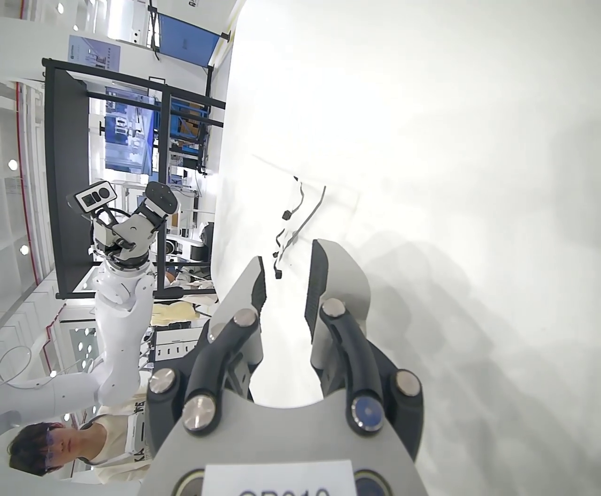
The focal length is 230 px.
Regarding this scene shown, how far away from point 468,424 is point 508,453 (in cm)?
1.5

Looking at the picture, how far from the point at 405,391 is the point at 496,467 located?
0.058m

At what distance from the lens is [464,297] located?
85mm

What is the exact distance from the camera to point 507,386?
0.071m

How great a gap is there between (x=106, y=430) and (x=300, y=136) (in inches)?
50.15

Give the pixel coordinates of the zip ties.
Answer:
[309,219]

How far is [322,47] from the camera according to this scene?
17.2 centimetres

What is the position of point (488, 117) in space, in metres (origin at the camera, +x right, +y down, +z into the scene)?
(0.073, -0.049, 0.077)

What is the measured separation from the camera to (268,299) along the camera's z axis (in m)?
0.269

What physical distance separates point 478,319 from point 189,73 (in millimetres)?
5710

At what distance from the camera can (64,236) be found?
2.476ft

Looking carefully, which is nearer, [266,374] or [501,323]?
[501,323]

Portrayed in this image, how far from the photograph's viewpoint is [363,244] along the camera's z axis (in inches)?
5.35

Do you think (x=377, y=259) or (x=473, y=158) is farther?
(x=377, y=259)

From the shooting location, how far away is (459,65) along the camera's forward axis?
0.084m

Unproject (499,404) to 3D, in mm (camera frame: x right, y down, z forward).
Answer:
(73, 55, 73)

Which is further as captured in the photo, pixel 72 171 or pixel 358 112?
pixel 72 171

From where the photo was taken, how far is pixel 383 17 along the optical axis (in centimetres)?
11.7
